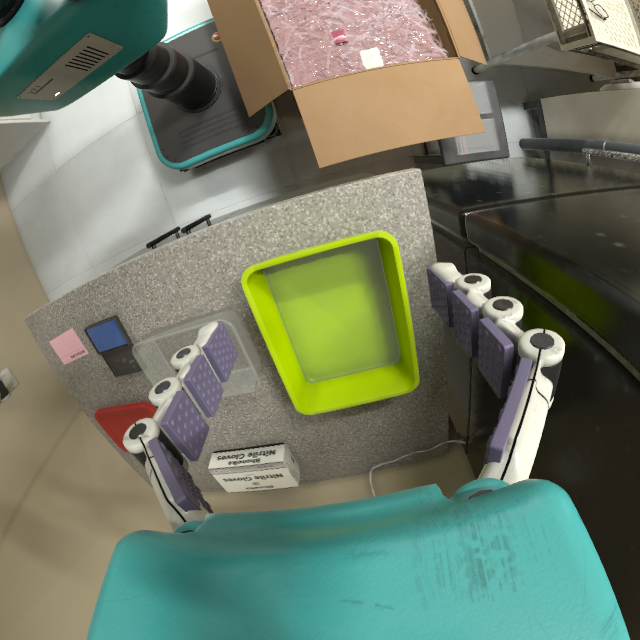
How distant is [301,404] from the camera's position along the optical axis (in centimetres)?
58.3

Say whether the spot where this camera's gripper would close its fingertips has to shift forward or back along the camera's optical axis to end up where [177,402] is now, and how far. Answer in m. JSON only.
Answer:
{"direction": "back", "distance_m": 0.047}

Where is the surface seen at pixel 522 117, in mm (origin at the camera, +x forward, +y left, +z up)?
(1058, -965, 965)

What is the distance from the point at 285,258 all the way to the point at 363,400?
299 mm

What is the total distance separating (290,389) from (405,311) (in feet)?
0.799

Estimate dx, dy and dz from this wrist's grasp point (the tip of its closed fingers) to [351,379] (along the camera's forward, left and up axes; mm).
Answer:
(467, -59, -119)

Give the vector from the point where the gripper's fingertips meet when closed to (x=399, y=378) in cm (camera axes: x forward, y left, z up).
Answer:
(43.3, -14.9, -11.3)

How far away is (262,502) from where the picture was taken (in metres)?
0.816

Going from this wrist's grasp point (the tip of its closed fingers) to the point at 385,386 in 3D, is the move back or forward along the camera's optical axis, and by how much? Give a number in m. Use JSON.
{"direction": "forward", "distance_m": 0.428}

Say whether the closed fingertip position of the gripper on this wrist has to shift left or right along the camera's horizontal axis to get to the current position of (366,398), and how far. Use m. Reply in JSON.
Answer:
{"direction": "right", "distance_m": 0.083}

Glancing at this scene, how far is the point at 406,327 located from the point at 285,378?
22.4cm

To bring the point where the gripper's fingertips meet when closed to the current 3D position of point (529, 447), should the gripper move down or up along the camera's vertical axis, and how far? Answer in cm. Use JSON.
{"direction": "down", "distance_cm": 3.0}

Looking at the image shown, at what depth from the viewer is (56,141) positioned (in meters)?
1.052

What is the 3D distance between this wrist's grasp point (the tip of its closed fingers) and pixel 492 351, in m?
0.080

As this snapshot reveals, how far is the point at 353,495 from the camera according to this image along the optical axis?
2.522 ft

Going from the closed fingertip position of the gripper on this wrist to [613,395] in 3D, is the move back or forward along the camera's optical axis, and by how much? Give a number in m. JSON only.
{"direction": "forward", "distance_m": 0.033}

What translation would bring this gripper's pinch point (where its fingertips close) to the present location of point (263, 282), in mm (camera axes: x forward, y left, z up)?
(367, 98, 62)

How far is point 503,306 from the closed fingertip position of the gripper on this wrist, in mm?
81

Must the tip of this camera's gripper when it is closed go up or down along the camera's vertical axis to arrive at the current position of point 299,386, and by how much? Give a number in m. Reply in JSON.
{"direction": "down", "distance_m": 0.129}

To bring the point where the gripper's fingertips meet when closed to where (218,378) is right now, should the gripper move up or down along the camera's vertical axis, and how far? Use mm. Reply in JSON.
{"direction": "down", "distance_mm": 29}
